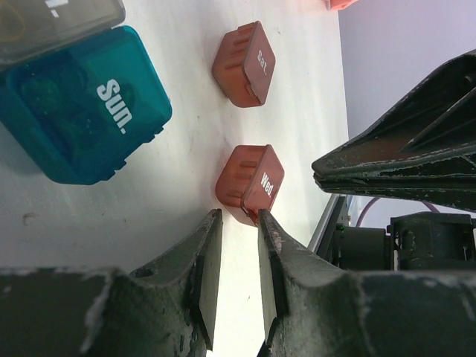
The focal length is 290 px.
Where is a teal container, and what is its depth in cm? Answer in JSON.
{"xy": [83, 104], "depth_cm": 6.6}
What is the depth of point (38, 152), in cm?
6.4
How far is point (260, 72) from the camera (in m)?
0.152
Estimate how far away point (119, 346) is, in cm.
3.4
